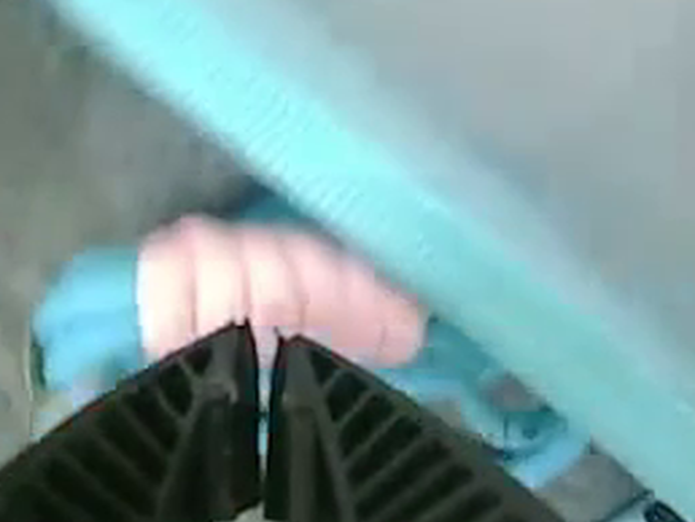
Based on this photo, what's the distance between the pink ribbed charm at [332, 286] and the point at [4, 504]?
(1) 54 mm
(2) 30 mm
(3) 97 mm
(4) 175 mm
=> (1) 54 mm
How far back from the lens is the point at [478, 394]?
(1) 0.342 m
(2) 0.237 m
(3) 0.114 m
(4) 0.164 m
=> (4) 0.164 m
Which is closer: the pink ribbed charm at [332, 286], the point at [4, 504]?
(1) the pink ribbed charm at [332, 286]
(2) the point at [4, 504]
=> (2) the point at [4, 504]
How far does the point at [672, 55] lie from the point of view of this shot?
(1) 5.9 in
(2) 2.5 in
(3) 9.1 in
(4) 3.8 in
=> (1) 5.9 in
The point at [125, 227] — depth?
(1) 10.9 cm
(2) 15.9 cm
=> (2) 15.9 cm
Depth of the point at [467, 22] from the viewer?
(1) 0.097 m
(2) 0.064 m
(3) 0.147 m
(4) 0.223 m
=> (3) 0.147 m
